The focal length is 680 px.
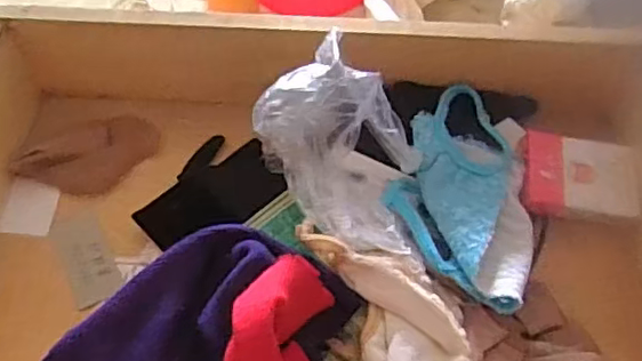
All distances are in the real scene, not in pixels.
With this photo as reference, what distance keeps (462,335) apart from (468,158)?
0.145 meters

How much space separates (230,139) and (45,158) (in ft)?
0.496

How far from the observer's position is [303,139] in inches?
19.67

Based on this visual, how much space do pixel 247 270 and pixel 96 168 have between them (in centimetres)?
20.2

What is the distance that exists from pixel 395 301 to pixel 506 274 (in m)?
0.080

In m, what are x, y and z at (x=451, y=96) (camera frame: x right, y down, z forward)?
(0.107, -0.069, 0.557)

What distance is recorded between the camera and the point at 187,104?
0.603m

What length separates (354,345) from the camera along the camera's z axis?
1.482ft

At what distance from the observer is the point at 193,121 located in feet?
1.927

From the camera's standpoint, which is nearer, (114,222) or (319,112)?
(319,112)

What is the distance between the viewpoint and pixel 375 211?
49.4cm

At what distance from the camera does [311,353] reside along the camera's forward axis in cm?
44.0

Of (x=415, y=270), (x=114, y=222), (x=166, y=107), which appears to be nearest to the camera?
(x=415, y=270)

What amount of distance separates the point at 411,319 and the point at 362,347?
0.037m

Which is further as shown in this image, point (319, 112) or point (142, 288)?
point (319, 112)

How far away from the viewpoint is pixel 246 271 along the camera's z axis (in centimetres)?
43.0

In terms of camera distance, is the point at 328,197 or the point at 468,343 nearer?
the point at 468,343

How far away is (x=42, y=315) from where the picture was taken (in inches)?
19.71

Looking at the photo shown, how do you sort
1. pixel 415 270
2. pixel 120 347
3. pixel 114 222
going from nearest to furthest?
pixel 120 347
pixel 415 270
pixel 114 222

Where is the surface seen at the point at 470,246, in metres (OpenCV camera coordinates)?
(0.103, 0.046, 0.472)

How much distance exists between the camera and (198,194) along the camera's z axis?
540mm

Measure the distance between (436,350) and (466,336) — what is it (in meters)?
0.022

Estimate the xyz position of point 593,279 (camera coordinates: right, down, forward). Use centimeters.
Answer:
(21.5, 7.8, 53.6)
